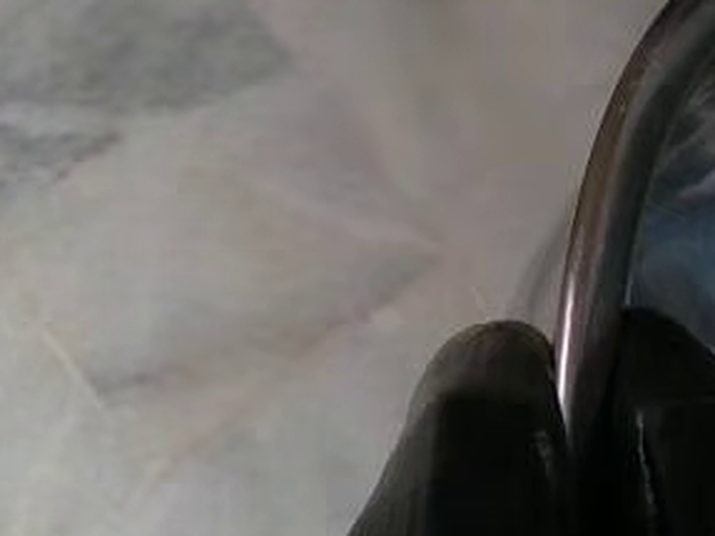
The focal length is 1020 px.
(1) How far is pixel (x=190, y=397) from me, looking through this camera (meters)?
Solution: 0.704
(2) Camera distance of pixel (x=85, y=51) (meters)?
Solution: 0.786
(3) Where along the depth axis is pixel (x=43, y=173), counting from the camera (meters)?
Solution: 0.752
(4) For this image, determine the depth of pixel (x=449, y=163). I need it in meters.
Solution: 0.752
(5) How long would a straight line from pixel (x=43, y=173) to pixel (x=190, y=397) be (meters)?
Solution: 0.195
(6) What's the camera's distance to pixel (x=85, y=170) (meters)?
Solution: 0.751
